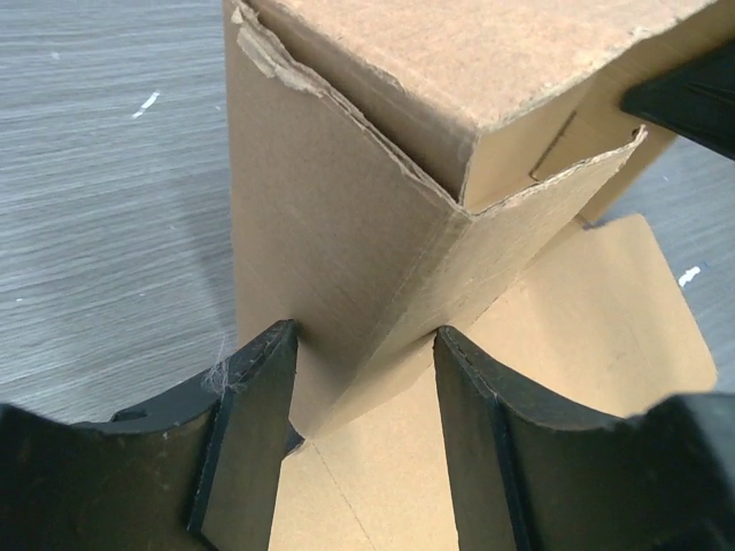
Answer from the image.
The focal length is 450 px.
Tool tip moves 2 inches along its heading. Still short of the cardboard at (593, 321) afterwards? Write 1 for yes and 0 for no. 1
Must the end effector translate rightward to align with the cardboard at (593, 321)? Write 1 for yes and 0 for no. 1
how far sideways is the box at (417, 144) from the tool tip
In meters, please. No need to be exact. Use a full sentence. The side offset from the fingertips to the box at (417, 144) works out to 0.01 meters to the right.
